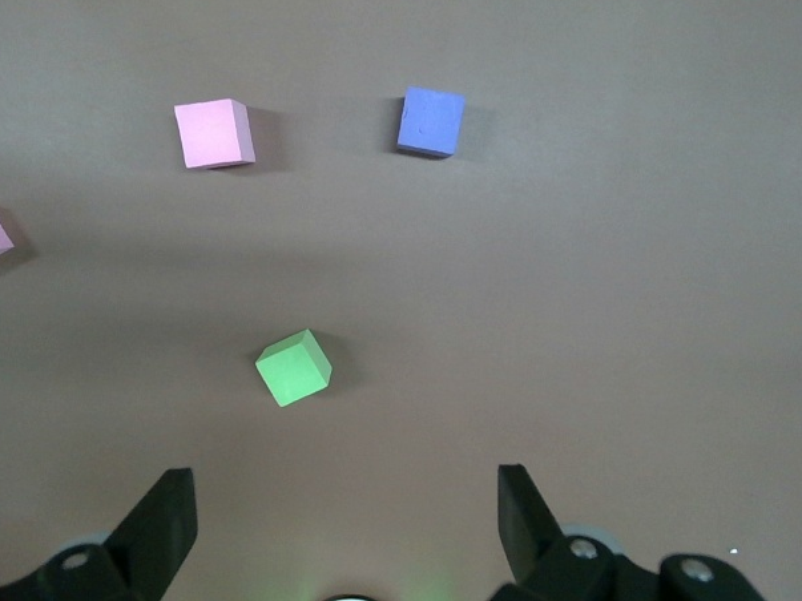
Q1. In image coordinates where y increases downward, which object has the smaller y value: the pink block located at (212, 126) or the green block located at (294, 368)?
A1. The pink block.

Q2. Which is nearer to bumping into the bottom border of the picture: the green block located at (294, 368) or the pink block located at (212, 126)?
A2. The green block.

